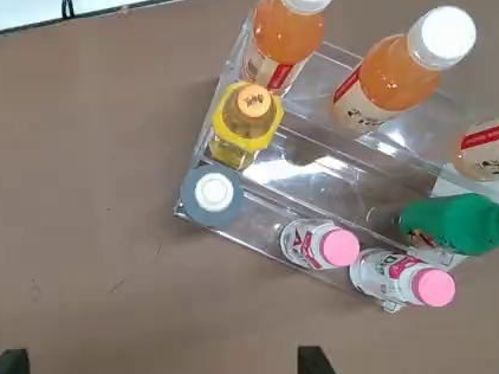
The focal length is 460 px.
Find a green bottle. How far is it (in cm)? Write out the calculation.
Position in the image: (464, 224)
Edge pixels: (480, 195), (480, 253)
Apparent size = 253 - 195 = 58 px
Real size ~ 5.8 cm
Depth = focal length * real size / apparent size = 460 * 5.8 / 58 = 46.0 cm
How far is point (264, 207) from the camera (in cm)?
68.3
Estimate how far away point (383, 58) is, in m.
0.364
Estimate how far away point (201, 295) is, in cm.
67.8
